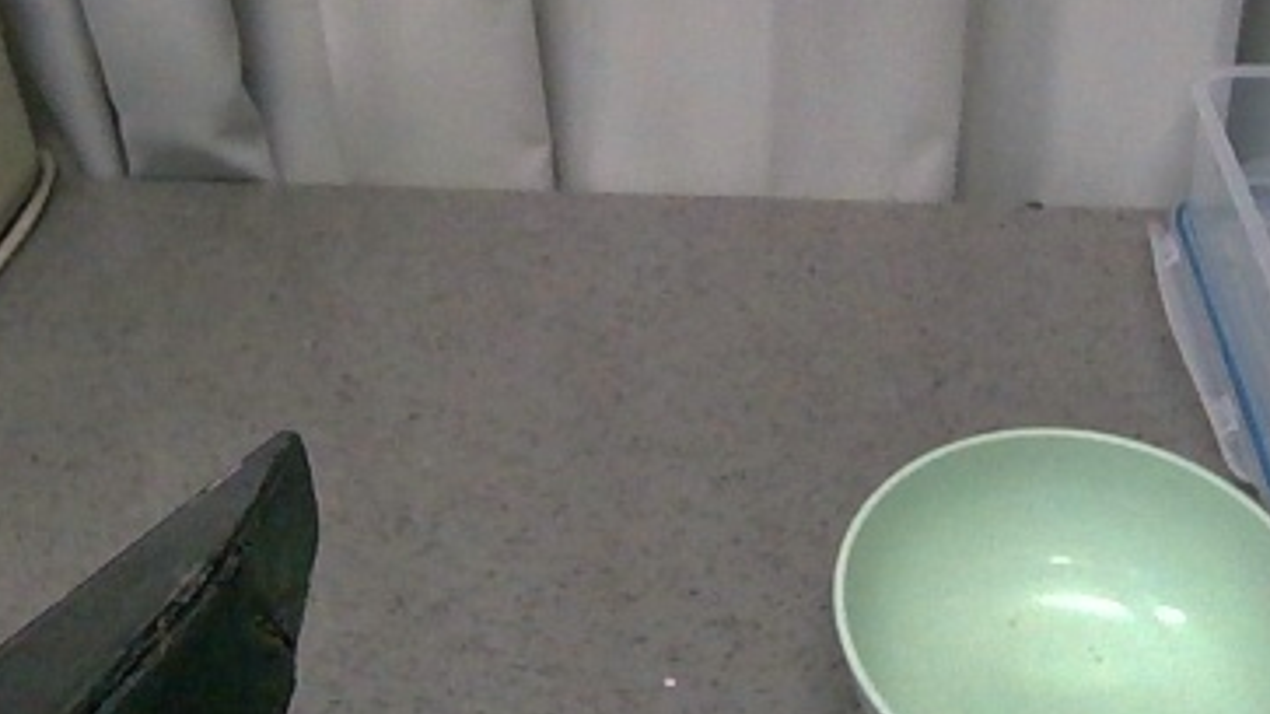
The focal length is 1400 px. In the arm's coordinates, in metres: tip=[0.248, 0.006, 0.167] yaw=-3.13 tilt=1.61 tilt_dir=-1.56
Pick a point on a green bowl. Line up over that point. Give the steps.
Green bowl: pixel (1089, 649)
Spot straight below the gripper: below the picture
Gap right in the picture ~ 0.089 m
Gap up in the picture ~ 0.228 m
Picture right, in the arm's axes = (cos(yaw), sin(yaw)) = (cos(-3.13), sin(-3.13)) = (-1.000, -0.012)
Picture up, in the arm's axes = (-sin(yaw), cos(yaw)) = (0.012, -1.000)
Move = gap right * picture right + gap up * picture up = 0.089 * (-1.000, -0.012) + 0.228 * (0.012, -1.000) = (-0.086, -0.229) m
Goal = tip + move = (0.248, 0.006) + (-0.086, -0.229) = (0.162, -0.223) m
Distance to move = sqrt((-0.086)**2 + (-0.229)**2) = 0.245 m
Lined up already (within 0.02 m)? 0.245 >= 0.02, so no
